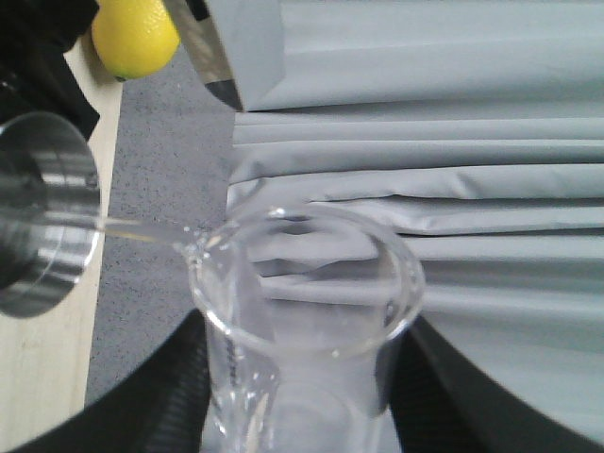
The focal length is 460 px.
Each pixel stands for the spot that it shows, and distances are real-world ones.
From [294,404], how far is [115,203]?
1.194 feet

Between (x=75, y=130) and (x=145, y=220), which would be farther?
(x=145, y=220)

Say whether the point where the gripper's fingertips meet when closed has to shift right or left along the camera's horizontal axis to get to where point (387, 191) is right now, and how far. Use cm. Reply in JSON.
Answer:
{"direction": "right", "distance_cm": 11.6}

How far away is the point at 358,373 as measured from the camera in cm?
10.0

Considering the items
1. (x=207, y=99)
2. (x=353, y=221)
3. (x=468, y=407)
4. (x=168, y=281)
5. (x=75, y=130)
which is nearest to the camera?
(x=468, y=407)

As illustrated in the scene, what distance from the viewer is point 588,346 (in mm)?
622

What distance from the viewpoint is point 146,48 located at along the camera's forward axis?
335 mm

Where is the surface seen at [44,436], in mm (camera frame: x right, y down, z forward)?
(-37, 31, 66)

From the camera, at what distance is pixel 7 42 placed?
0.133m

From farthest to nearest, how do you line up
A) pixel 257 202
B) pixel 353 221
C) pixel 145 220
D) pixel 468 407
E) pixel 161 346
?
pixel 257 202 > pixel 145 220 > pixel 353 221 > pixel 161 346 > pixel 468 407

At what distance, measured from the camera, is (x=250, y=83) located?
0.144m

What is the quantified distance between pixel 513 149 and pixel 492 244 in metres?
0.135

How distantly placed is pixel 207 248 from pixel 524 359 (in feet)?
2.100

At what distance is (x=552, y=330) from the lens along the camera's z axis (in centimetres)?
61.9

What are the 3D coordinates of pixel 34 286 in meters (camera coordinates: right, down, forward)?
(-0.069, 0.018, 0.119)

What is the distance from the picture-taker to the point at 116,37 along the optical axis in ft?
1.068

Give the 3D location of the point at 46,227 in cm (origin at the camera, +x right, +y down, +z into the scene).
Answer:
(-6.8, 0.3, 12.3)

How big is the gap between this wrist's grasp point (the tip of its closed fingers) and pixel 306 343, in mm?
35

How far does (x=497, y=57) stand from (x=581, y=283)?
13.15 inches

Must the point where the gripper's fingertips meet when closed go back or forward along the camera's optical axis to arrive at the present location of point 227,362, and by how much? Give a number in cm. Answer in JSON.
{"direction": "back", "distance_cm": 1.8}

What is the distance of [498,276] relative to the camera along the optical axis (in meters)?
0.636

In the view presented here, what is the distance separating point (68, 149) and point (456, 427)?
10.8 cm

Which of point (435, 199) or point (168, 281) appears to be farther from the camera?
point (435, 199)

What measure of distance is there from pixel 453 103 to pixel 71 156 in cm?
66.9

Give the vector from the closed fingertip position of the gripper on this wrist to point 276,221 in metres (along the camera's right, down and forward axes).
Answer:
(-0.009, -0.030, 0.011)

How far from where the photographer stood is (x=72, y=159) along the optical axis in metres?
0.121

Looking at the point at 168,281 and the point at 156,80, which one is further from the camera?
the point at 168,281
